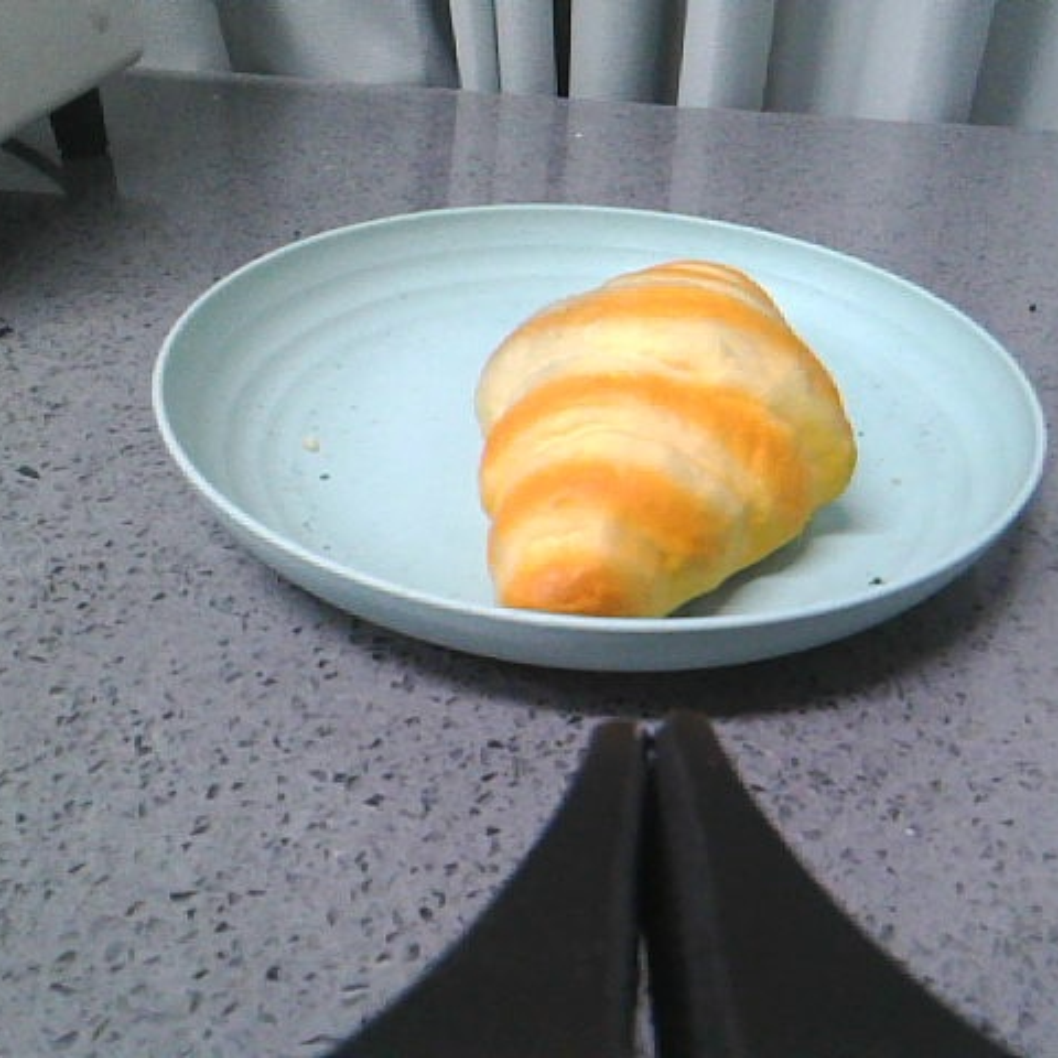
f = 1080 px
[request] For my lab report, what is the width of the glossy golden-orange bread at (660, 439)?
[reply] Approx. 76 mm.
[request] Length of the straight line joining the glossy golden-orange bread at (660, 439) and the round pale-green plate at (300, 395)?
[reply] Approx. 111 mm.
